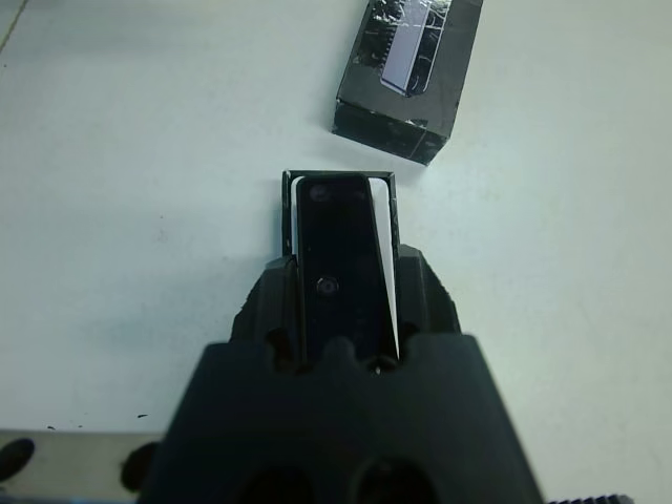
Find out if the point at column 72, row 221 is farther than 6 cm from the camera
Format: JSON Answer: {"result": true}
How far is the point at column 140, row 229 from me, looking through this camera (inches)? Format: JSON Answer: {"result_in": 5.7}
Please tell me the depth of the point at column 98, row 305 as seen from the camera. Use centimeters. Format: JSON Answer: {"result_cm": 13.9}
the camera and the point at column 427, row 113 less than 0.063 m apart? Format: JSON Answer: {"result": false}
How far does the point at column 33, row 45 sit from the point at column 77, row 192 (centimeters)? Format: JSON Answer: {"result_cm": 8.9}
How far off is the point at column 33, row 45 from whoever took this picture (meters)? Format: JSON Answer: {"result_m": 0.151}
